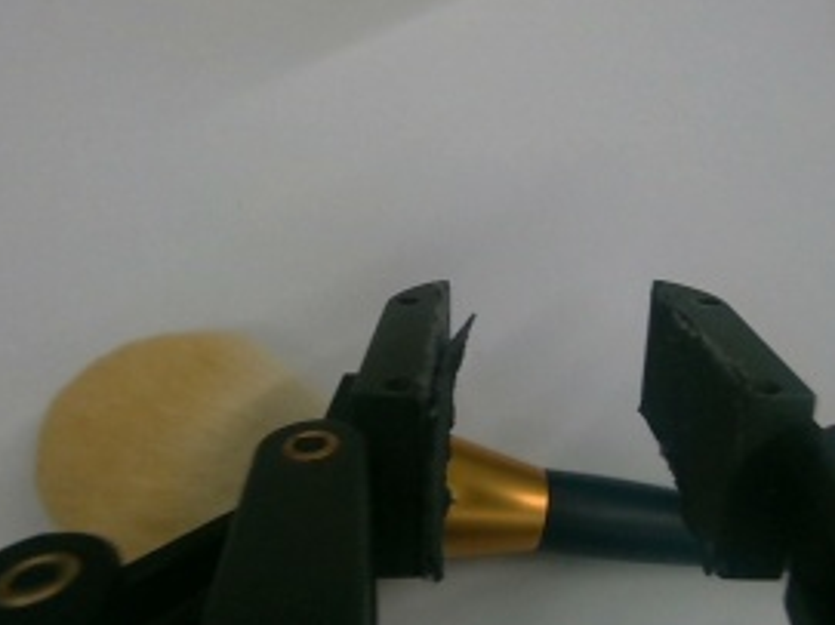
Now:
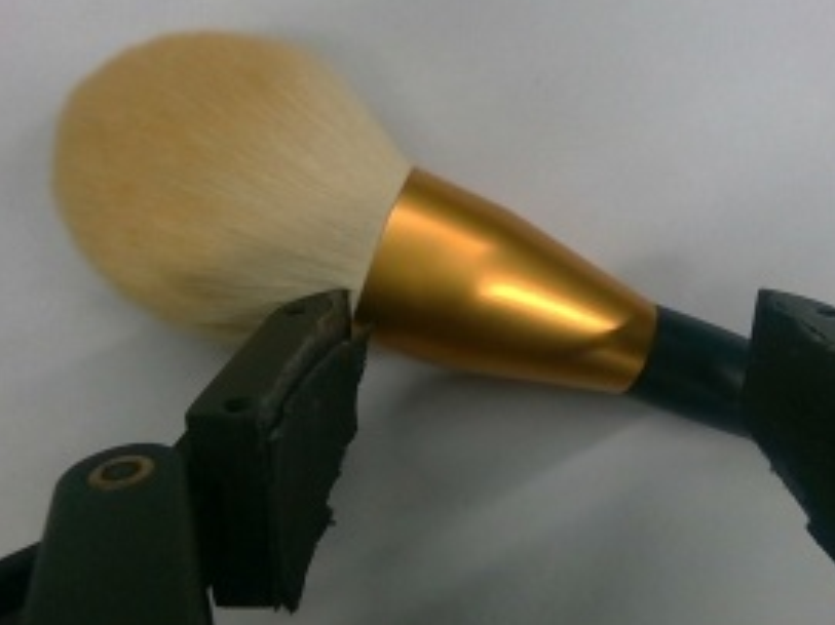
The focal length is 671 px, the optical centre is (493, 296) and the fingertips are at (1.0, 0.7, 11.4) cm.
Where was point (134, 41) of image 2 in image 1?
[103, 351]
